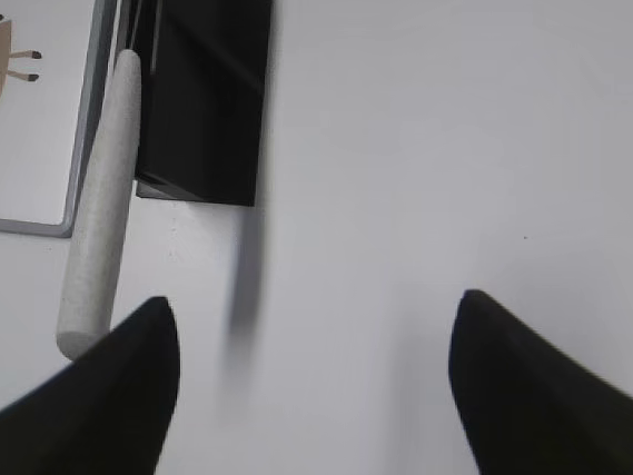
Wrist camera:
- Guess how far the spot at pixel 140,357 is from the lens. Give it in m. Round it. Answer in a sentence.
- The distance between the lens and the spot at pixel 140,357 is 0.10m.
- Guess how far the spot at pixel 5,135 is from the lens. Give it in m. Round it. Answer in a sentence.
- The distance between the lens and the spot at pixel 5,135 is 0.37m.
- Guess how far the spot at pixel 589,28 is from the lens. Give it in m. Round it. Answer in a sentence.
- The distance between the lens and the spot at pixel 589,28 is 0.36m.
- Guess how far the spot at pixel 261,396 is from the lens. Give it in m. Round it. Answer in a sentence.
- The distance between the lens and the spot at pixel 261,396 is 0.35m.
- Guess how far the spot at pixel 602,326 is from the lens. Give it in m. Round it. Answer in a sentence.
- The distance between the lens and the spot at pixel 602,326 is 0.35m.
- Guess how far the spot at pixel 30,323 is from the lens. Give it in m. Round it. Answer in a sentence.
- The distance between the lens and the spot at pixel 30,323 is 0.36m.
